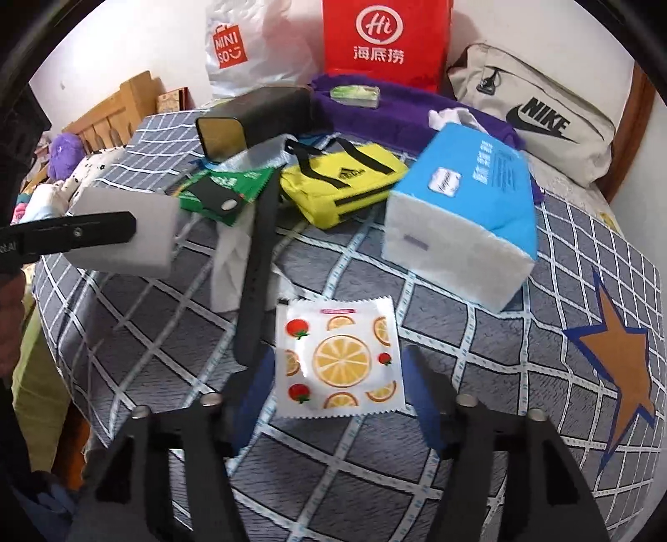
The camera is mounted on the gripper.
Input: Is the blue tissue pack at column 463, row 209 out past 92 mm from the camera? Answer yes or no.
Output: yes
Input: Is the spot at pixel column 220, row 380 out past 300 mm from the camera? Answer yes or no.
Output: no
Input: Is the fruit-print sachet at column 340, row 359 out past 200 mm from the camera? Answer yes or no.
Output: no
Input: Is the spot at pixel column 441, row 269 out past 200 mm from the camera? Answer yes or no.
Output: no
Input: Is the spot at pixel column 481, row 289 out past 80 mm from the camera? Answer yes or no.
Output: yes
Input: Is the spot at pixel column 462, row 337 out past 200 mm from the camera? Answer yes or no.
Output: no
